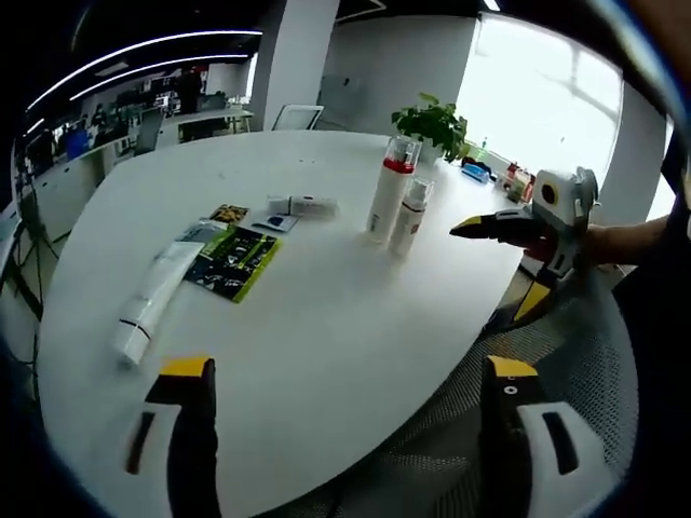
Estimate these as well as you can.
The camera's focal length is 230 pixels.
[request] Straight-line distance, the point at [188, 234] to the point at [419, 375]?
a: 36.1 centimeters
b: 24.7 centimeters
[reply] a
[request] Straight-line distance, the point at [221, 125] to the point at [170, 315]?
a: 190.6 centimeters
b: 345.1 centimeters
[reply] b
[request] Straight-line distance, the point at [374, 267] to the point at [501, 183]?
a: 72.2 centimeters
b: 122.9 centimeters
[reply] b
[request] which one is more distant the point at [188, 234] or the point at [221, 125]
a: the point at [221, 125]
b: the point at [188, 234]
[reply] a
[request] Does the point at [419, 375] lie farther from the camera than the point at [501, 183]?
a: Yes
b: No
[reply] b
[request] closest to cam between the point at [170, 315] and the point at [429, 258]?
a: the point at [170, 315]
b: the point at [429, 258]
[reply] a
